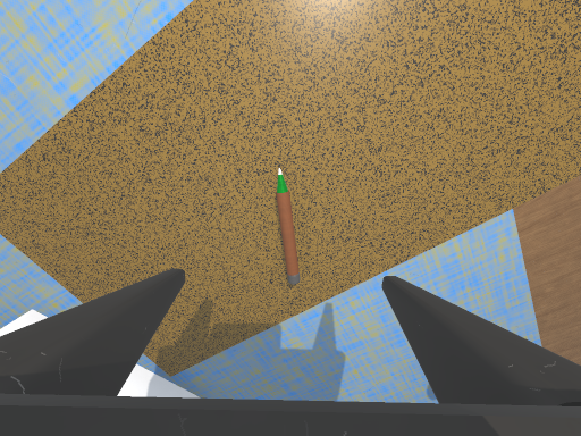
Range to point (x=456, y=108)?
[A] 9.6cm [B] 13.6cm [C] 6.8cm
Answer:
[B] 13.6cm
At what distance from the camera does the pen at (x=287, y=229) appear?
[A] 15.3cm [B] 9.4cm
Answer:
[A] 15.3cm
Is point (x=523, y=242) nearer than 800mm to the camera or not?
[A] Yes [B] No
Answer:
[B] No
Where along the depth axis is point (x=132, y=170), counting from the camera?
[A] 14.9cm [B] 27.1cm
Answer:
[A] 14.9cm
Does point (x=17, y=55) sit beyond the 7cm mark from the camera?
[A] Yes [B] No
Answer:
[A] Yes
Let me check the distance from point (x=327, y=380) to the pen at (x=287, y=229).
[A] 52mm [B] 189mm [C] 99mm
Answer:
[B] 189mm
